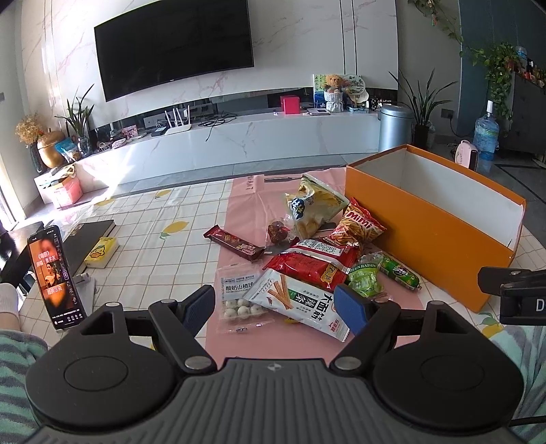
Estimate depth: the orange Mimi bag seen at 358,225. Round it.
Answer:
Around 15 in.
What depth would a depth sensor at the camera report for the red bag seen at 313,263? Round it.
Answer:
It's 14 in away.
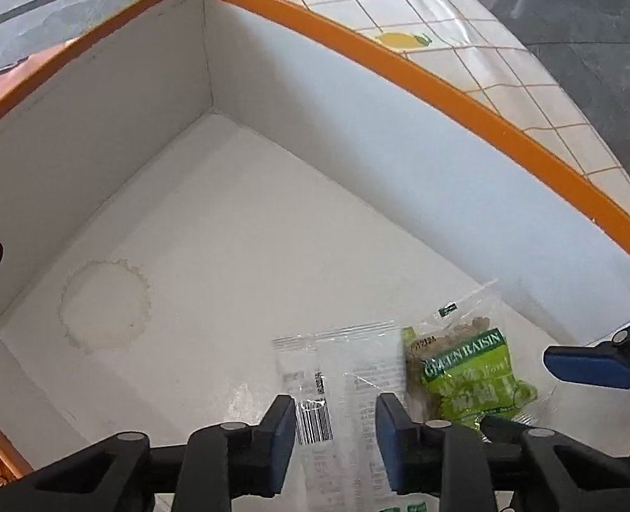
Estimate depth: the orange-rimmed cardboard box seen at 461,105. Round it.
Answer:
Around 8 in.
What depth would a depth sensor at the camera report for the spot at 476,385? Round it.
Answer:
It's 9 in away.
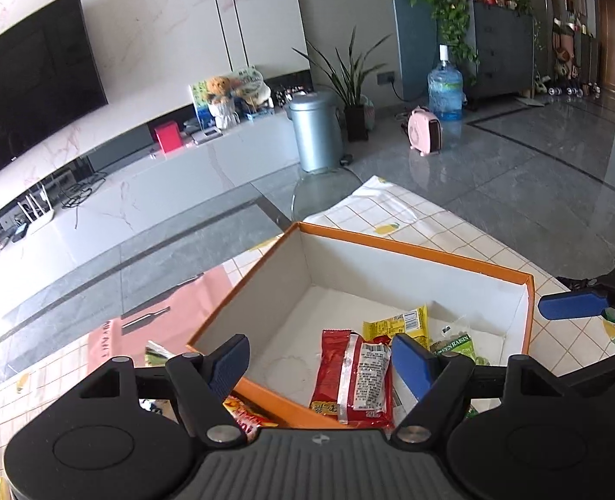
Estimate depth: the pink heater seen at 426,131. Round it.
Answer:
Around 63 in.
What depth would a depth sensor at the camera report for the spot at 526,253? Round it.
Answer:
It's 39 in away.
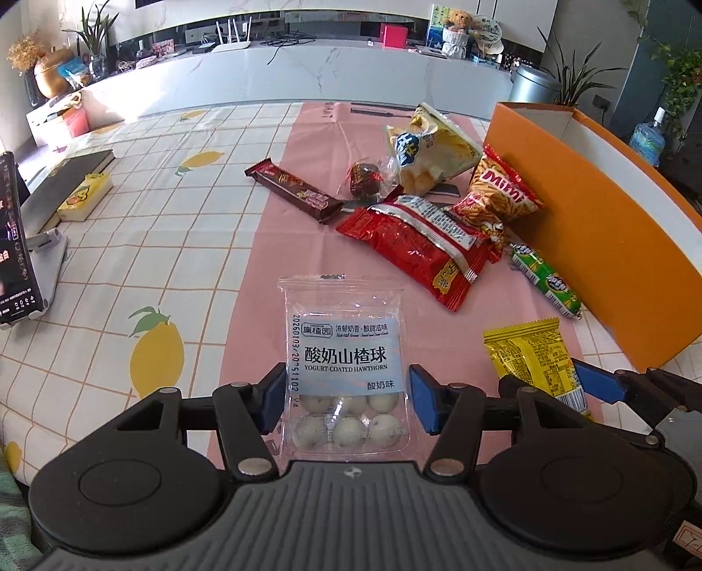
Estimate depth: the pink runner seen at 272,245. Round it.
Answer:
Around 11 in.
What depth would a depth sensor at the camera report for the checked lemon-print tablecloth seen at 131,245? Round it.
Answer:
It's 11 in away.
